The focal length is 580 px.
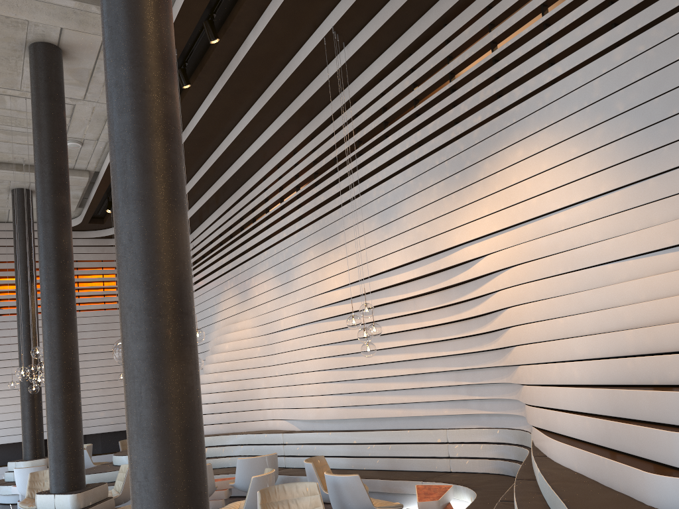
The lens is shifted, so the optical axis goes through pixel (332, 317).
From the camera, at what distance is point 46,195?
680cm

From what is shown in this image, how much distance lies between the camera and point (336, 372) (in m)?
8.30

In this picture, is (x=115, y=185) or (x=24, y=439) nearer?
(x=115, y=185)

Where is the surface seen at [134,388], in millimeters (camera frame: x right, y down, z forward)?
(-955, 340, 2824)

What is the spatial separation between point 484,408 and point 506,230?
2.35 m

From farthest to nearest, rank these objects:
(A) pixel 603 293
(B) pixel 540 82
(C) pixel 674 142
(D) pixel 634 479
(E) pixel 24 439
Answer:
(E) pixel 24 439
(B) pixel 540 82
(A) pixel 603 293
(C) pixel 674 142
(D) pixel 634 479

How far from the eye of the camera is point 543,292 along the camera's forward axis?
5034 millimetres

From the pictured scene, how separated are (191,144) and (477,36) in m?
5.52

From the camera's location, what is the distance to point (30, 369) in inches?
395

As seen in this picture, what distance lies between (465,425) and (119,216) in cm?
529

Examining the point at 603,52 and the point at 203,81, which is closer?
the point at 603,52

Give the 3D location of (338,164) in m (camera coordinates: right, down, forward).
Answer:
(0.08, -2.07, 7.89)

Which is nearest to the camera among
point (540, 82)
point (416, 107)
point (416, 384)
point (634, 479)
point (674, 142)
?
point (634, 479)

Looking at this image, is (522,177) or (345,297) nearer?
(522,177)

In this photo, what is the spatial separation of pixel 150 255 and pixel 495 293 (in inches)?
146

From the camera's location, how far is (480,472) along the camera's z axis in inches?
273

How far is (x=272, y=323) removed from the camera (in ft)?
32.0

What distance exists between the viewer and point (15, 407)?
14.0 m

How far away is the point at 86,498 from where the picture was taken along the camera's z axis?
21.0 ft

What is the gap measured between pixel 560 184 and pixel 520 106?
2.87ft

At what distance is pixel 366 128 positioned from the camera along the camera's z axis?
7364mm

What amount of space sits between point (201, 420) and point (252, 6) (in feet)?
18.0

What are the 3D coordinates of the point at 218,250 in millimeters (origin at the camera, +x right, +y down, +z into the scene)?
(-2343, -1386, 11992)
